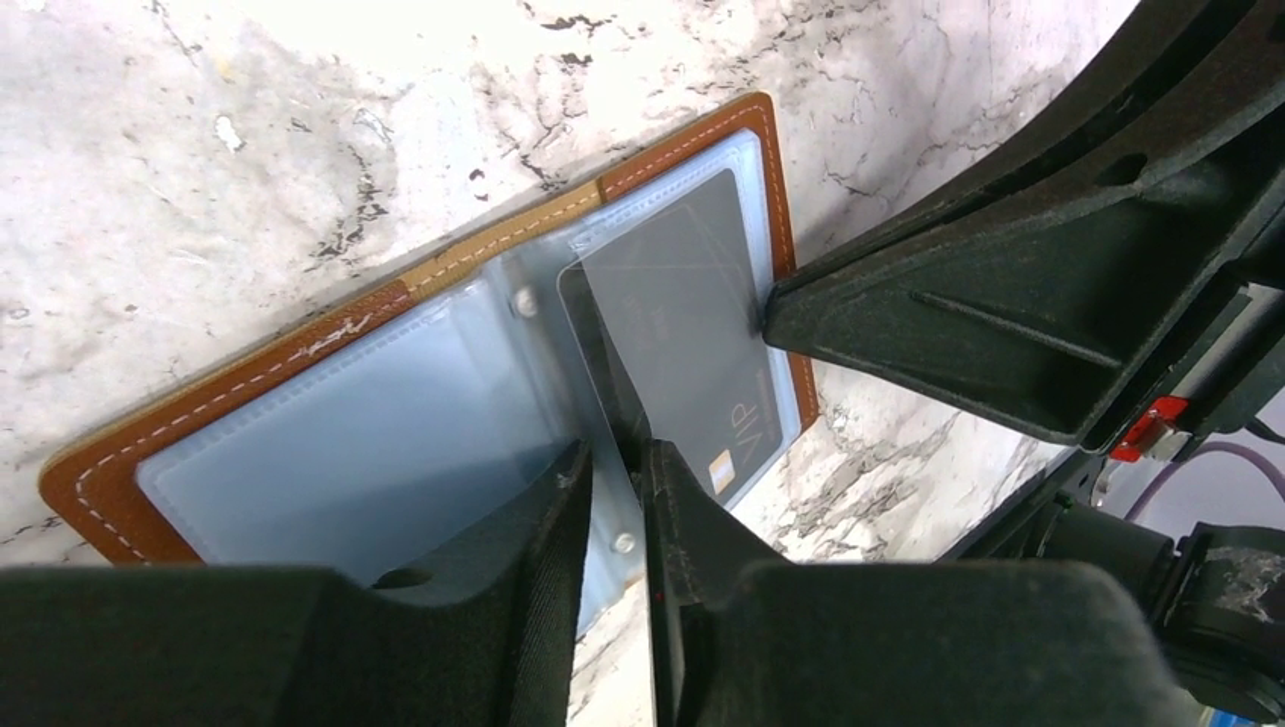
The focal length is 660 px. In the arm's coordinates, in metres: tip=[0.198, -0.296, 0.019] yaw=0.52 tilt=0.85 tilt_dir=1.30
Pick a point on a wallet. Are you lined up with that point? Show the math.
Wallet: pixel (564, 332)
Spot straight below the gripper: (598, 443)
Error right in the picture: about -0.007 m
Error up in the picture: about 0.028 m
Picture right, in the arm's axes = (cos(yaw), sin(yaw)) = (cos(0.52), sin(0.52)) = (0.868, 0.497)
Picture up, in the arm's axes = (-sin(yaw), cos(yaw)) = (-0.497, 0.868)
Move = error right * picture right + error up * picture up = -0.007 * (0.868, 0.497) + 0.028 * (-0.497, 0.868) = (-0.020, 0.021) m
Target = tip + move = (0.198, -0.296) + (-0.020, 0.021) = (0.178, -0.275) m
Distance to move = sqrt((-0.020)^2 + 0.021^2) = 0.029 m
Lined up (within 0.02 m)? 0.029 >= 0.02, so no
